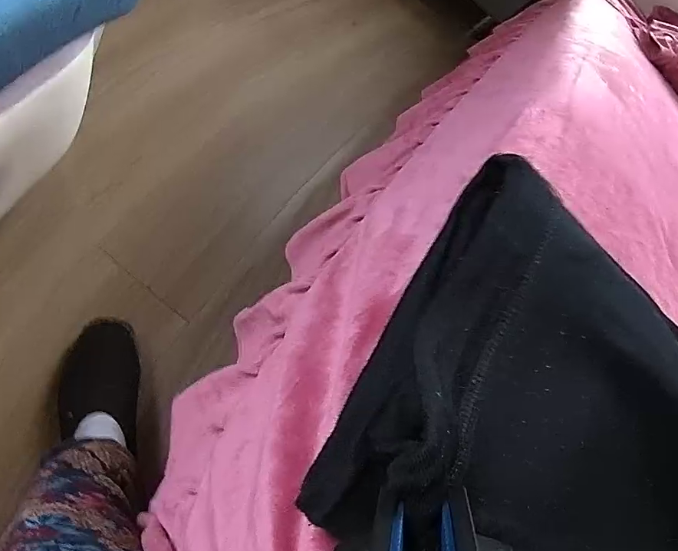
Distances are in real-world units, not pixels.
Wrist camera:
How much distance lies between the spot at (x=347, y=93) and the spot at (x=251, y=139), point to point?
Roughly 27.1 cm.

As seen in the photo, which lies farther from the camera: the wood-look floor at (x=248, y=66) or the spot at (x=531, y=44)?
The wood-look floor at (x=248, y=66).

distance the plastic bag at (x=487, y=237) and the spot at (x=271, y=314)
Not in the image.

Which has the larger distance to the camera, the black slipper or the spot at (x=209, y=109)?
The spot at (x=209, y=109).

